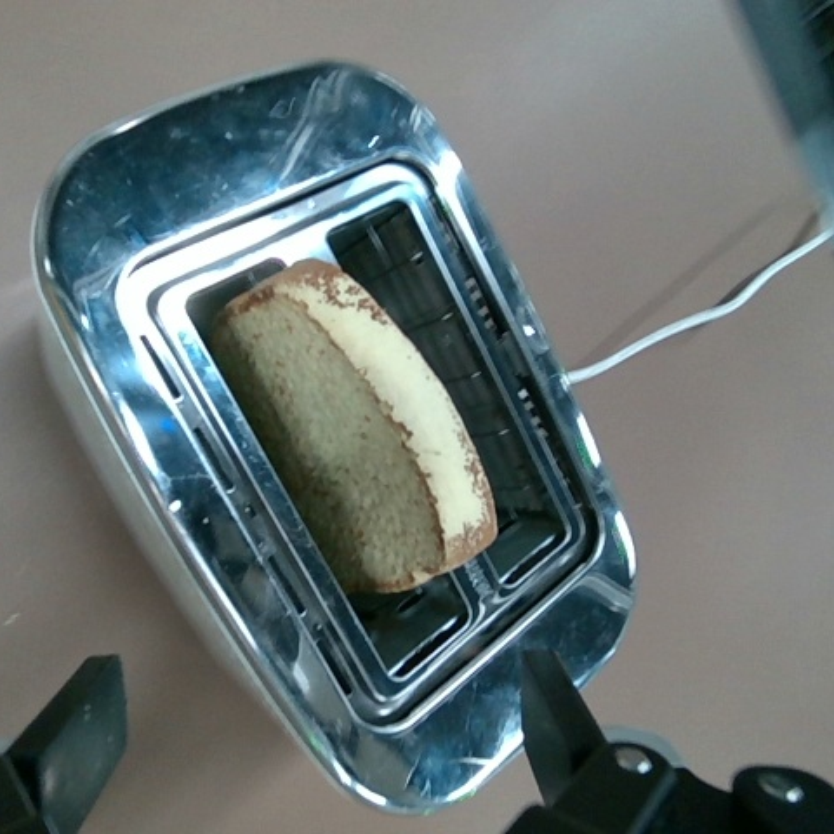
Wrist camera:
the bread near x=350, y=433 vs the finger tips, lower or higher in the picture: higher
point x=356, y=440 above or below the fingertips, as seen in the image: above
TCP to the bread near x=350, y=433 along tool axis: 3 centimetres
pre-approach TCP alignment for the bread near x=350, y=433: right: 1 centimetre, up: 5 centimetres
